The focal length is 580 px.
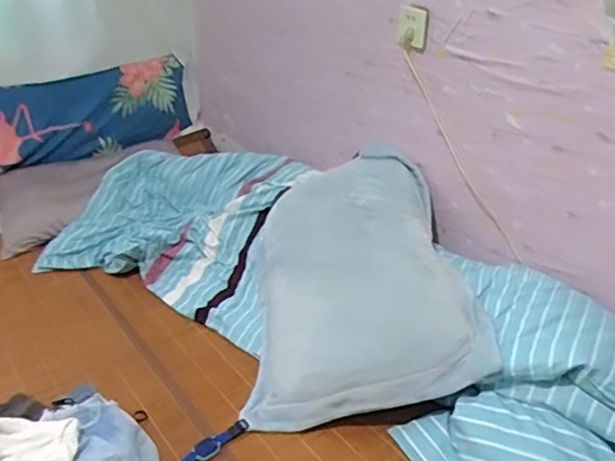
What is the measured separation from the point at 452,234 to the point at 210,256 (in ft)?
2.05

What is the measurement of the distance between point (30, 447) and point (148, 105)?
135.2 centimetres

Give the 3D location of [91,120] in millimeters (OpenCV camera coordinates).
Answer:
(-724, -367, 1897)

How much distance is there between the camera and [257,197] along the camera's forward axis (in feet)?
5.36

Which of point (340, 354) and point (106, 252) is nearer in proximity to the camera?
point (340, 354)

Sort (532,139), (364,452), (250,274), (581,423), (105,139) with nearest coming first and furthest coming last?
(581,423), (364,452), (532,139), (250,274), (105,139)

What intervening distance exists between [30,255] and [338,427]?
3.553ft

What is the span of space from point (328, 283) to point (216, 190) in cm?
63.3

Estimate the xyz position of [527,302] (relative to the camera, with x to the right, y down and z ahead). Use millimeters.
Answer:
(415, 137, 1120)

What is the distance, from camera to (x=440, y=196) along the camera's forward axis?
4.616 ft

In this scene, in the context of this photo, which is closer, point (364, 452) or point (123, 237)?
point (364, 452)

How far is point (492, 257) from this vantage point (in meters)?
1.33

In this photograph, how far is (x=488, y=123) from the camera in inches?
49.41

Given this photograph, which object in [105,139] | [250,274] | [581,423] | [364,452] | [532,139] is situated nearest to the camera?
[581,423]

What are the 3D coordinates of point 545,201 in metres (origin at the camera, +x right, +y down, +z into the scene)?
(0.487, -0.060, 1.218)

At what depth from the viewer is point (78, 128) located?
6.251 feet

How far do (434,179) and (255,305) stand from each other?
527 mm

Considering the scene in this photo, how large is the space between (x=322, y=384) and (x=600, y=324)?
520 mm

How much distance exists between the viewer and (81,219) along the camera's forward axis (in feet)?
5.38

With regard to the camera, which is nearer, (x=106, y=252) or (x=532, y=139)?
(x=532, y=139)

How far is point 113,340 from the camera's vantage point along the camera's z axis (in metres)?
1.40

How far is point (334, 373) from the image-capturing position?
3.770 feet

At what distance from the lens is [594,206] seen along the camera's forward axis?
1148mm
